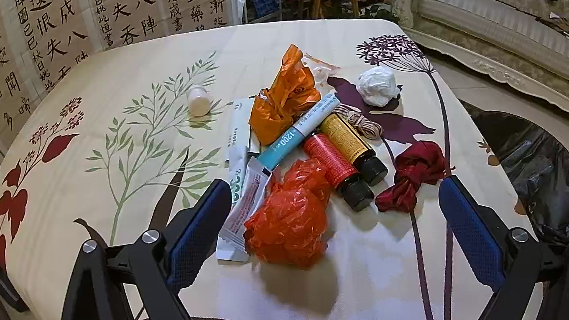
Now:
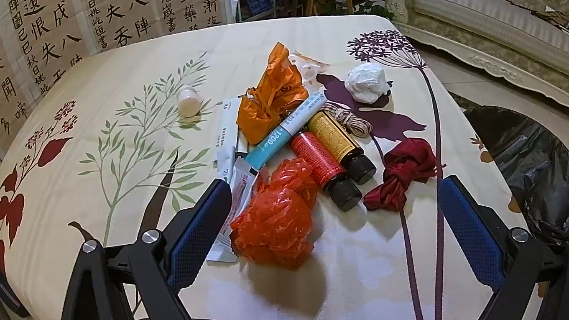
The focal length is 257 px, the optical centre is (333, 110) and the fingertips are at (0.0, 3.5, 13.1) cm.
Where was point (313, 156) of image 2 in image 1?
[326, 157]
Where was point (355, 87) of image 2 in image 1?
[366, 90]
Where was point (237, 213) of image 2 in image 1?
[250, 212]
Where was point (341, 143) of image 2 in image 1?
[354, 145]
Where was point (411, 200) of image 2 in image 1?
[421, 202]
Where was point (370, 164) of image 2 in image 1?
[382, 166]
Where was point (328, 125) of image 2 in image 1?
[341, 127]
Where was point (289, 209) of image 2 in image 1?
[306, 208]
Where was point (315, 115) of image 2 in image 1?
[327, 117]
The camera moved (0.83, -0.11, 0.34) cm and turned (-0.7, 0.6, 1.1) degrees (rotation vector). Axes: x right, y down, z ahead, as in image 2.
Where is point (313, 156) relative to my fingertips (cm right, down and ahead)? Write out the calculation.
In image 1: (326, 157)
Lens distortion: small
Without the rotation = (326, 157) rotated by (0.7, -0.6, -1.1) degrees = (324, 154)
Disparity in x = 324 - 313 = 11 px
Pixels from centre = 324 - 333 = -9 px
Depth = (focal length · move right - pixels from centre · move ahead) / disparity = (257 · 0.83 - (-9) · 0.34) / 11 = (213.31 - (-3.06)) / 11 = 216.37 / 11 = 19.7 cm
Right of the camera = (x - centre x) · depth / focal length = (313 - 333) · 19.7 / 257 = -1.5 cm
Down from the camera = (y - centre y) · depth / focal length = (156 - 110) · 19.7 / 257 = 3.5 cm
Offset = (right, down, depth) - fingertips = (-1.5, 3.5, 19.7) - (0.0, 3.5, 13.1) = (-1.5, 0.0, 6.6) cm
Between the fingers? no
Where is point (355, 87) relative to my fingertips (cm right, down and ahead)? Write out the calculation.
In image 1: (366, 90)
Lens distortion: small
Without the rotation = (366, 90) rotated by (0.7, -0.6, -1.1) degrees = (363, 86)
Disparity in x = 363 - 355 = 8 px, too small to triangulate
Depth by eye ≈ 25.6 cm
Right of the camera = (x - centre x) · depth / focal length = (355 - 333) · 25.6 / 257 = 2.2 cm
Down from the camera = (y - centre y) · depth / focal length = (87 - 110) · 25.6 / 257 = -2.3 cm
Offset = (right, down, depth) - fingertips = (2.2, -2.3, 25.6) - (0.0, 3.5, 13.1) = (2.2, -5.8, 12.5) cm
Between the fingers? no
